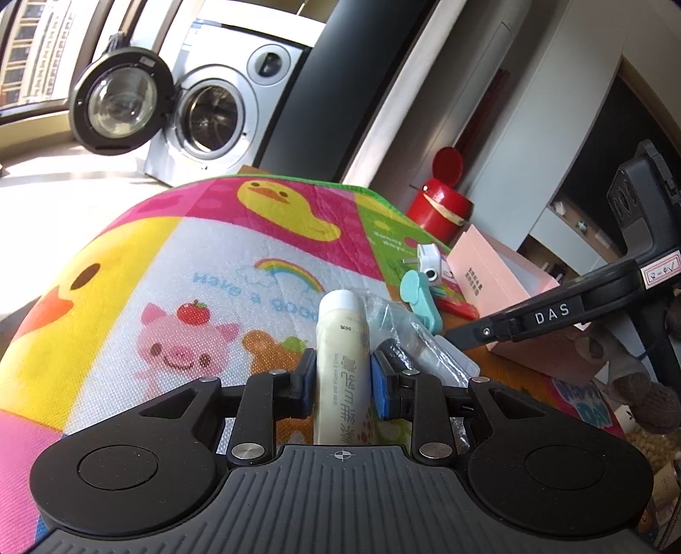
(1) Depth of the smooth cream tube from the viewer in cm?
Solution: 13.5 centimetres
